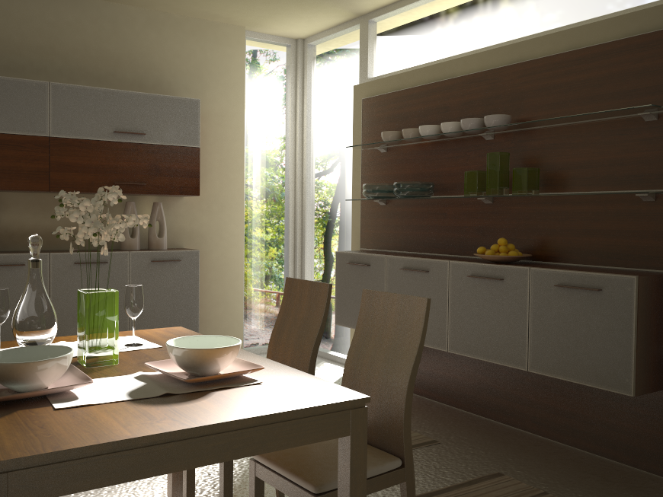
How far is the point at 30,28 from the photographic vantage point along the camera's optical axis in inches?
198

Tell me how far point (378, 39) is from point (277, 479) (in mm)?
4142

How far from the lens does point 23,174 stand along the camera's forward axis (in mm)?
4727

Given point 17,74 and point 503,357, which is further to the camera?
point 17,74

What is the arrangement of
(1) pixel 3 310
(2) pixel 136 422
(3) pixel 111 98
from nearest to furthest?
1. (2) pixel 136 422
2. (1) pixel 3 310
3. (3) pixel 111 98

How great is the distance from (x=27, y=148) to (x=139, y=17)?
1.52 m

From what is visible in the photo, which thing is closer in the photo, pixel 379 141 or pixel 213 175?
pixel 379 141

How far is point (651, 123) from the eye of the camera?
345 centimetres

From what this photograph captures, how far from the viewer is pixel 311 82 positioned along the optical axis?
20.9ft

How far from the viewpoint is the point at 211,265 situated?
5940 mm

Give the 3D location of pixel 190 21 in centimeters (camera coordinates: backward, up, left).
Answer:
(-573, 194, 121)

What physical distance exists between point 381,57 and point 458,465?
3.32 m

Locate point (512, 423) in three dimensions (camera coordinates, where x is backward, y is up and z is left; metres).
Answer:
(-4.23, -1.09, -1.13)

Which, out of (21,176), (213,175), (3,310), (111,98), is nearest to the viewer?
(3,310)

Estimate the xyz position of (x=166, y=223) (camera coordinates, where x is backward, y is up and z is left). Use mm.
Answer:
(-5687, 213, 1393)

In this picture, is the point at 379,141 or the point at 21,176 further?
the point at 379,141

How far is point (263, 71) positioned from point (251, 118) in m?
0.47

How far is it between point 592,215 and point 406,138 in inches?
55.0

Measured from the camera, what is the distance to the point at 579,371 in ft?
11.2

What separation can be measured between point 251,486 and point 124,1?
4.31m

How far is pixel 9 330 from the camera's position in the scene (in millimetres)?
4726

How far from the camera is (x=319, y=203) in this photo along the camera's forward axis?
6278 mm

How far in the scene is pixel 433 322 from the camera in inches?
169
